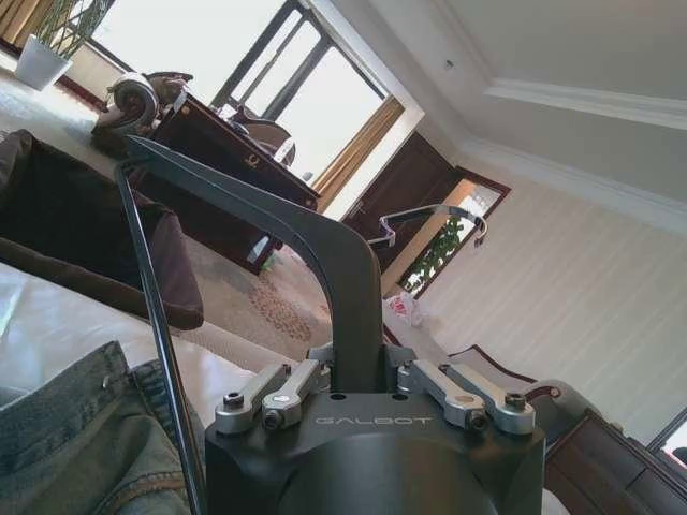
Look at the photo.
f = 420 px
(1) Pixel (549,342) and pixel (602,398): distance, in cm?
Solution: 56.0 centimetres.
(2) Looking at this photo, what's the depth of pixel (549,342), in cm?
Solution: 335.6 centimetres.
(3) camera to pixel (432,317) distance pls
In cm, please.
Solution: 428.4 centimetres.
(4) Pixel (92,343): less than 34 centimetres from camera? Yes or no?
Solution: No.
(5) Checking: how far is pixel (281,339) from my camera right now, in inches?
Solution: 103.7 inches.
